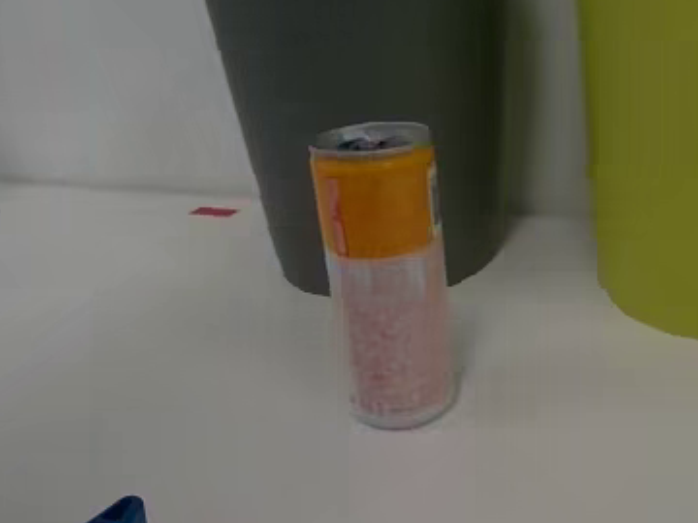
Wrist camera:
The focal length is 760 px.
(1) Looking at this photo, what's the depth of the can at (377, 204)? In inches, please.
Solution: 12.0 in
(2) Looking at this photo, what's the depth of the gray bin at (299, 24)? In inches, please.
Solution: 15.6 in
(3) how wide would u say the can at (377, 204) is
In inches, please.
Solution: 2.0 in
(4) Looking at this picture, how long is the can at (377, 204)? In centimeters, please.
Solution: 13.8 cm
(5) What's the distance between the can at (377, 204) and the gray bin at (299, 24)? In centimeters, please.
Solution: 14.6 cm
